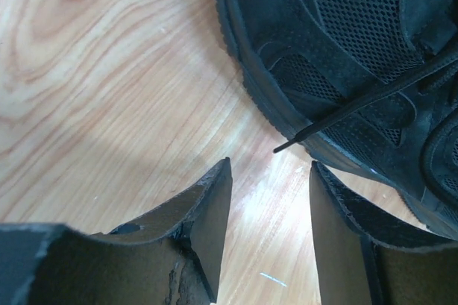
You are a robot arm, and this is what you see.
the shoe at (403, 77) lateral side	right
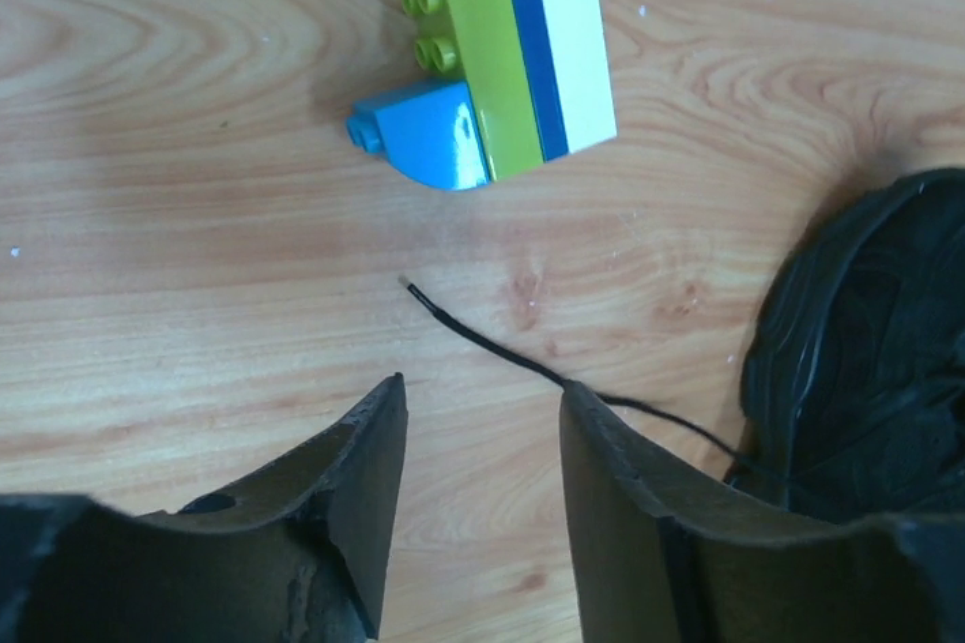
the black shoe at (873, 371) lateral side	right
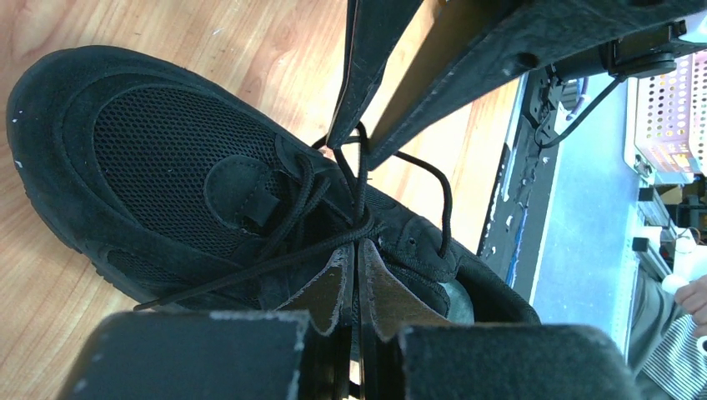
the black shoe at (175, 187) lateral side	left
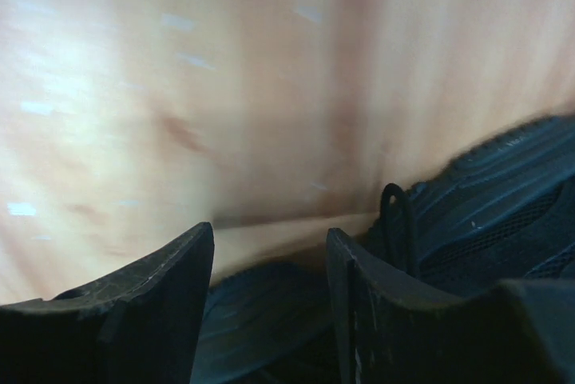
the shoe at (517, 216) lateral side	right
